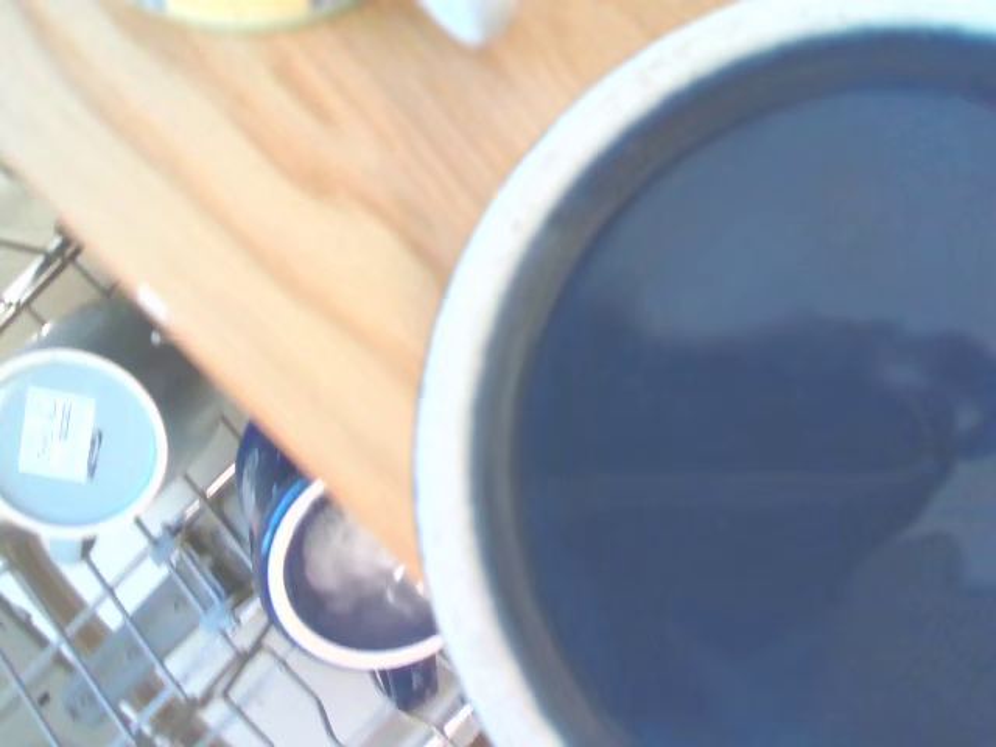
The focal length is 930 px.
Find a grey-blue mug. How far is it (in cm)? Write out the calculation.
Pixel: (78, 444)
Opposite edges: (15, 355), (152, 497)
Size in the image = √((152 - 15)² + (497 - 355)²) = 197 px
True size ≈ 7.5 cm
Distance from the camera = focal length × true size / size in the image = 930 × 7.5 / 197 = 35.4 cm
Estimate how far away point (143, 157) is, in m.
0.17
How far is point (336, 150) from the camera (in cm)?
17.6
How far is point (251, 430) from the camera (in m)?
0.38
